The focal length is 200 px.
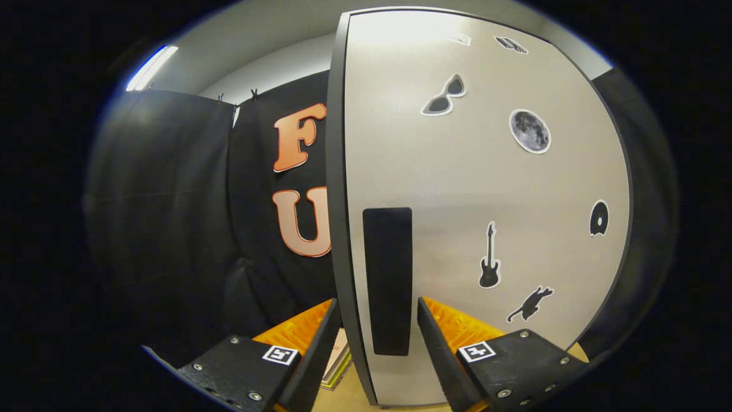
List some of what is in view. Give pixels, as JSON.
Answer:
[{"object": "black cloth wall", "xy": [171, 220]}]

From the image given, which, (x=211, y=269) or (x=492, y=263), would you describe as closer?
(x=492, y=263)

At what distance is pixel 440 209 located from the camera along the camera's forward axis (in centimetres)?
13.7

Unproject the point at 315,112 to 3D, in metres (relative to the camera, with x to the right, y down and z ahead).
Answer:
(-0.212, -0.447, 0.754)

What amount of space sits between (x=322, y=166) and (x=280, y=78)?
2.293 ft

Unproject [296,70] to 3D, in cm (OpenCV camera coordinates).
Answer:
(-38.1, -83.6, 81.0)

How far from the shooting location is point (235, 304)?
738 mm

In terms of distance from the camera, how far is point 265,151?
81.0cm

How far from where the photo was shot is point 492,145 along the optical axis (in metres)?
0.12

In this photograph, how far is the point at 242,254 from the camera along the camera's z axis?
0.83 metres

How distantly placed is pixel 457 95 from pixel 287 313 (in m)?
1.06

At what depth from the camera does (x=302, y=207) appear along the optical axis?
774 mm

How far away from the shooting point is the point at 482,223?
0.417 feet

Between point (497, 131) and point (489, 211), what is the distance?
0.235ft

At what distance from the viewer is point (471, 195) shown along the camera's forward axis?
0.421 ft

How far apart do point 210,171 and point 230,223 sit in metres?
0.31

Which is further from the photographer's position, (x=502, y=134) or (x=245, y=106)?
(x=245, y=106)

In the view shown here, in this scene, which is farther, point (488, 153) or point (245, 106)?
point (245, 106)
